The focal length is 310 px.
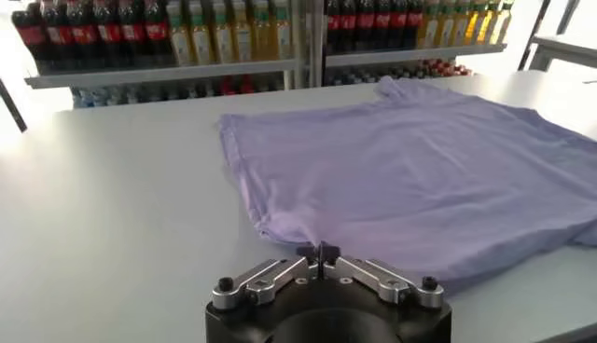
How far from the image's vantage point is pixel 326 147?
47.8cm

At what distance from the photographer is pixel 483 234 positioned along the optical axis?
0.33 m

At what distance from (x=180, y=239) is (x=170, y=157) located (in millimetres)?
176

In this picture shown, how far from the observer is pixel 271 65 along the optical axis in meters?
1.13

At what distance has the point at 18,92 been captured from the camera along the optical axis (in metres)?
1.37

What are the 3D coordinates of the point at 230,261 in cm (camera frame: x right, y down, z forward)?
(-6.6, 8.3, 30.0)

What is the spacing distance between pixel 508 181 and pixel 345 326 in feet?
1.24

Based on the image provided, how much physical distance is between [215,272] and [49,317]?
0.441 feet

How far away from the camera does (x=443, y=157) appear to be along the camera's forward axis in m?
0.45

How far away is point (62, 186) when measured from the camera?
0.40 metres

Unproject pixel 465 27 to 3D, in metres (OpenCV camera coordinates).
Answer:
(0.702, -0.625, 1.279)

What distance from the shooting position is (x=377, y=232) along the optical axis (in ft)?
1.07

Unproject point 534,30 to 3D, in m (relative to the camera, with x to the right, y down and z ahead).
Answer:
(0.975, -0.603, 1.257)

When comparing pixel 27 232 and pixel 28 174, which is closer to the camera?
pixel 27 232

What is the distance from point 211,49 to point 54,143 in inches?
28.15

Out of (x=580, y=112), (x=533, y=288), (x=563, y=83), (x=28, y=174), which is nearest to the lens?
(x=533, y=288)

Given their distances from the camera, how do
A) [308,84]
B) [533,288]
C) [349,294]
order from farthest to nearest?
[308,84] > [533,288] > [349,294]

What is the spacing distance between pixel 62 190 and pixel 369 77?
1263 millimetres

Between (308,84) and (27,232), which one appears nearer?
(27,232)

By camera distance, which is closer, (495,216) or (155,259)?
(155,259)

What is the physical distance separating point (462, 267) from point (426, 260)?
0.101 ft

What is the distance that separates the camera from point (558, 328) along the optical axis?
0.24 meters

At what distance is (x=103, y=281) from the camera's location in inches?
11.04
